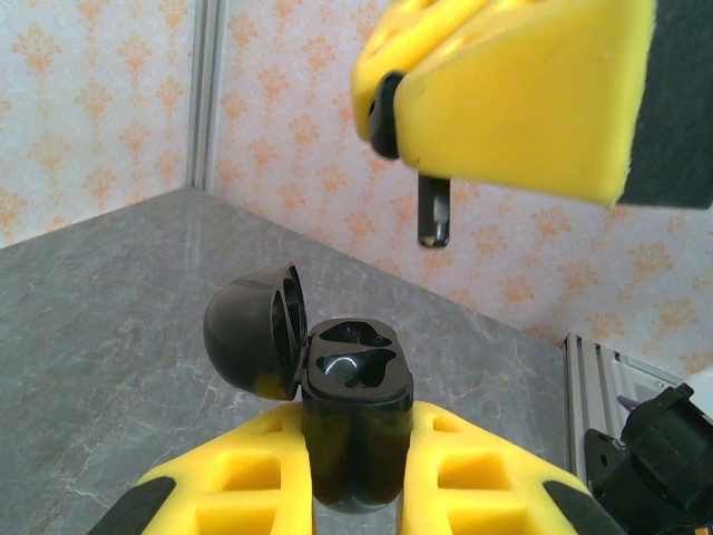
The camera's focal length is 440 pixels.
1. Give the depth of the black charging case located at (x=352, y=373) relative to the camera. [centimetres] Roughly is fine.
8 centimetres
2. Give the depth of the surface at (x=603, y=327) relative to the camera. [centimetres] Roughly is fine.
68 centimetres
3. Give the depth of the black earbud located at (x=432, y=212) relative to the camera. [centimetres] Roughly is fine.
8 centimetres
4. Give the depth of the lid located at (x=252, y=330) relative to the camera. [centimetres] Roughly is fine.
7 centimetres
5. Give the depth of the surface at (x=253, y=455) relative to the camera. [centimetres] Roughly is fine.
7 centimetres
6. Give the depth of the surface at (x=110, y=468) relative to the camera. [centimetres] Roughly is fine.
35 centimetres
